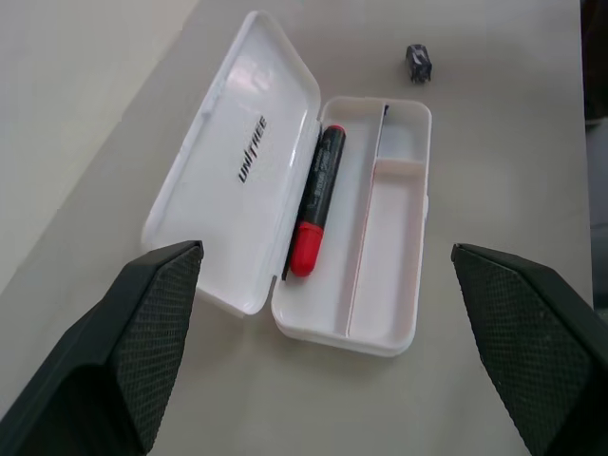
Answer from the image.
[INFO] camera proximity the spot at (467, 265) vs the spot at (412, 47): The spot at (467, 265)
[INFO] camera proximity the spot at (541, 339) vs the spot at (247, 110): The spot at (541, 339)
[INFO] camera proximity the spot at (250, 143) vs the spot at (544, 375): The spot at (544, 375)
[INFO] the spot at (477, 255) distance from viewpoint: 9 cm
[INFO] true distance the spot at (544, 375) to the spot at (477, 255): 3 cm
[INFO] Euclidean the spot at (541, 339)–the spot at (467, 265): 3 cm
